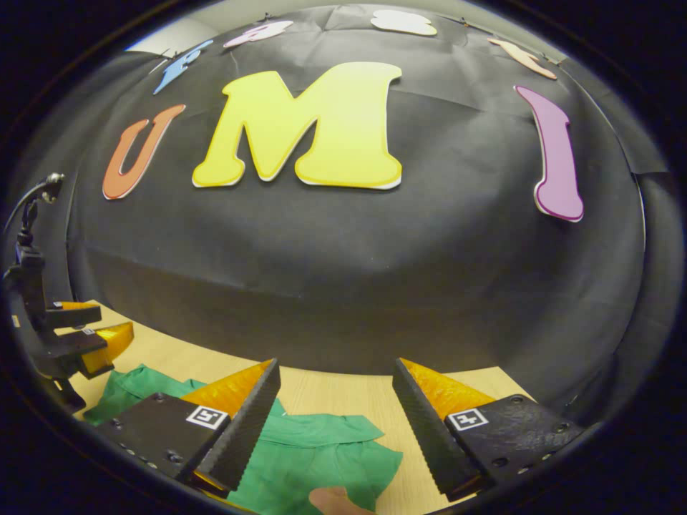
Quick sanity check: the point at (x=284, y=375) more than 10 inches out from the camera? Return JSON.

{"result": true}

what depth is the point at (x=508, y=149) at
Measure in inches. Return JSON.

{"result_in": 9.7}

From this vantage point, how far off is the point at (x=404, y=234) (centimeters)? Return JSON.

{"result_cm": 28.8}

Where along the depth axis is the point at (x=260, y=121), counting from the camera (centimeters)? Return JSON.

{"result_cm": 30.0}

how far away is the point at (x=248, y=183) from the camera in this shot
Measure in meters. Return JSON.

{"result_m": 0.305}

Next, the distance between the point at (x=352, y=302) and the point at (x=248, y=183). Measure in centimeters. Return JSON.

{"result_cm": 25.0}

